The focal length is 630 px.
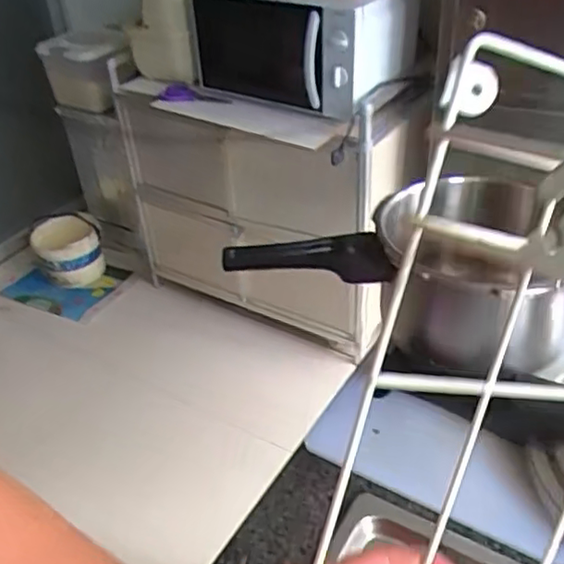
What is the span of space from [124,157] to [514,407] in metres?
1.69

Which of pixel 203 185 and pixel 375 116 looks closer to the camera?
pixel 375 116

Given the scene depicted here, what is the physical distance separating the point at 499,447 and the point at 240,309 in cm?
146.1

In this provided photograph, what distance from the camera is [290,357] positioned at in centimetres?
183.5

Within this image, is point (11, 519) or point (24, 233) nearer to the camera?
point (11, 519)

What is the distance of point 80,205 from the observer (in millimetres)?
2358

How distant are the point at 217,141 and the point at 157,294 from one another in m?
0.74

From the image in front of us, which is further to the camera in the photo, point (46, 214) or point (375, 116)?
point (46, 214)

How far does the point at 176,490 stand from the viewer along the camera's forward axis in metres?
1.71

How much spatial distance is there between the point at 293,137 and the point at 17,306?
1230 mm

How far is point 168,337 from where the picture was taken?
2.05m

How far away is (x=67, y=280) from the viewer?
86.23 inches

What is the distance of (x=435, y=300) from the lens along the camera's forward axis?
0.58 metres

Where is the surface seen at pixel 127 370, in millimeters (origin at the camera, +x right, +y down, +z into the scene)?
(-480, 274, 1960)

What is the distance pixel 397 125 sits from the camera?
5.119ft

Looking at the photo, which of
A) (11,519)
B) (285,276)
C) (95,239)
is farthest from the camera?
(95,239)

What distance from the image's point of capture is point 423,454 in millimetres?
563

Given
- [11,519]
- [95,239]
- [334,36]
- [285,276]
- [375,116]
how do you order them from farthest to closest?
[95,239] > [285,276] > [375,116] > [334,36] > [11,519]

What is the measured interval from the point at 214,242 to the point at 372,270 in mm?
1301

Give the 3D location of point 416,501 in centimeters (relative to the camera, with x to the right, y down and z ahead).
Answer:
(11.5, 18.7, 53.8)

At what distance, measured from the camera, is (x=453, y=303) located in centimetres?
57.2

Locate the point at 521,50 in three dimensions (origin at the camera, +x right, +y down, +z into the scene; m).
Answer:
(0.094, -0.091, 0.250)

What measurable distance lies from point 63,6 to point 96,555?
2.34 meters
